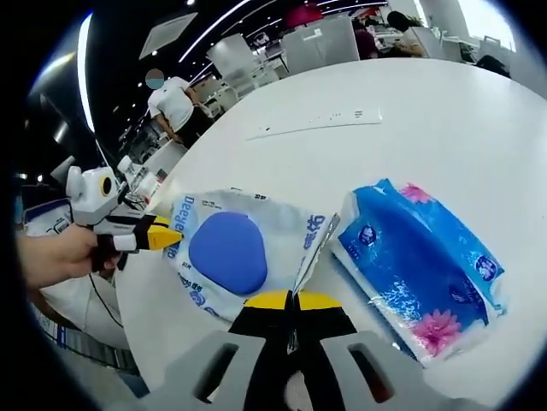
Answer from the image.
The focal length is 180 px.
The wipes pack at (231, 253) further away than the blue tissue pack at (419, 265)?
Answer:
Yes.
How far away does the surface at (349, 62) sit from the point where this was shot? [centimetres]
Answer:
The surface at (349, 62) sits about 57.1 centimetres away.
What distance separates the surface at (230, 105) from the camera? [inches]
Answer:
About 122.1 inches from the camera.
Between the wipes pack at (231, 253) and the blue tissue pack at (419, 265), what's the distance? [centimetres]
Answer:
Estimated: 16.7 centimetres.
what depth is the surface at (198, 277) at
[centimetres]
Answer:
The depth is 18.3 centimetres.
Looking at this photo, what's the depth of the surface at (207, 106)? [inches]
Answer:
Looks like 130.2 inches.
